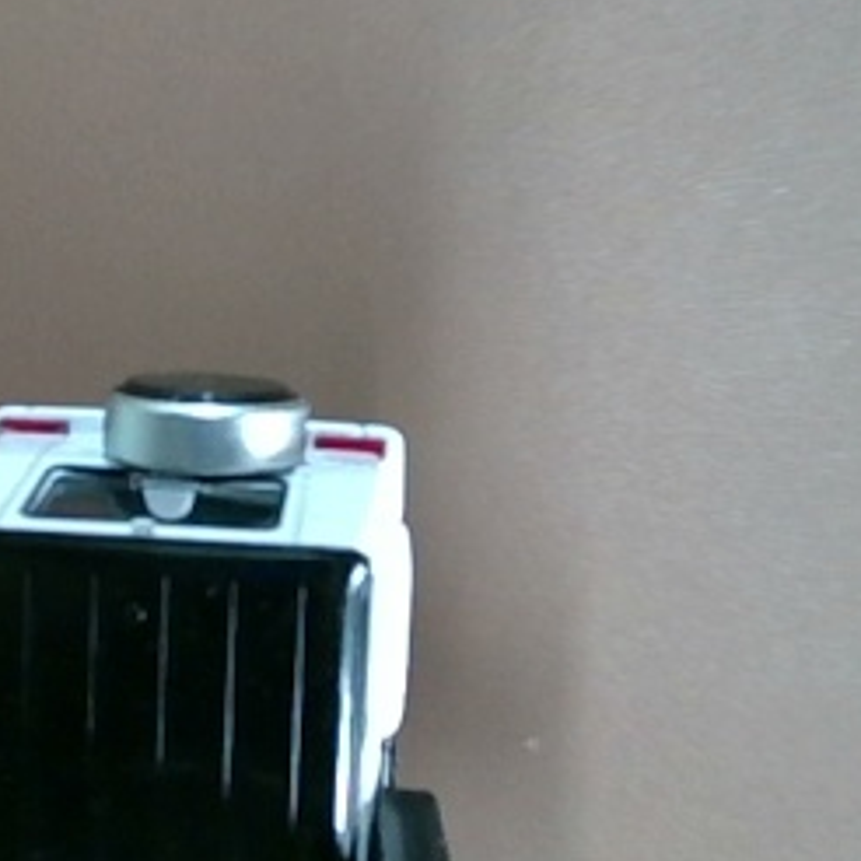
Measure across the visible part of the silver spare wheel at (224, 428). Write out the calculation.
Actual size: about 2.0 cm
Opposite edges: (103, 428), (306, 428)
Size in pixels = 306 - 103 = 203 px
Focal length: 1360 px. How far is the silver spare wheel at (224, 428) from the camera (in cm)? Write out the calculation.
Depth = focal length * actual size / size in pixels = 1360 * 2.0 / 203 = 13.4 cm
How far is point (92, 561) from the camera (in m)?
0.121
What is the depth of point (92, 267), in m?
0.190
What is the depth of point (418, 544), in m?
0.188
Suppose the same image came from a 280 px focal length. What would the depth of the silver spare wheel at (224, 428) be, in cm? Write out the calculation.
Depth = focal length * actual size / size in pixels = 280 * 2.0 / 203 = 2.8 cm
